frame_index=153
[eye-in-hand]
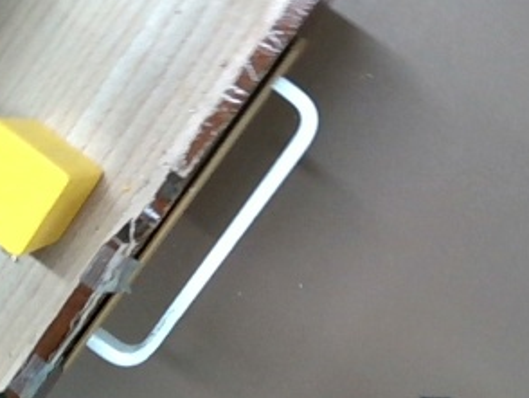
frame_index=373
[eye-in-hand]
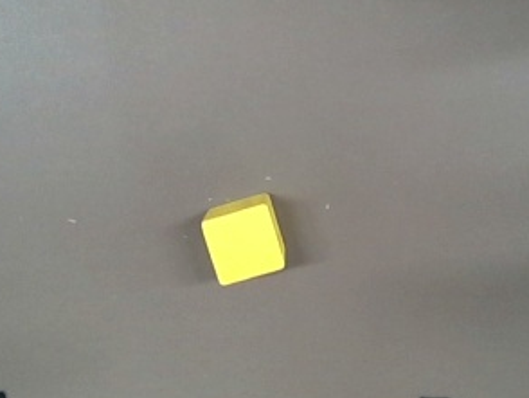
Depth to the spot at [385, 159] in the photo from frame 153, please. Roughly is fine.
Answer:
47 cm
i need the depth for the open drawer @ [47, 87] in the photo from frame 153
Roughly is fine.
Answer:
38 cm
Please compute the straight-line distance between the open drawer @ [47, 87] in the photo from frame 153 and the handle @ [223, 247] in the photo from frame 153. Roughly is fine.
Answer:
13 cm
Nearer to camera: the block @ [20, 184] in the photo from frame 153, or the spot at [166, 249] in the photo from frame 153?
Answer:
the block @ [20, 184] in the photo from frame 153
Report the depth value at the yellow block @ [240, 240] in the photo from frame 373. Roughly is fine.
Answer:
49 cm
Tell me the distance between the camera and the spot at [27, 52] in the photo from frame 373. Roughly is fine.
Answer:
52 cm
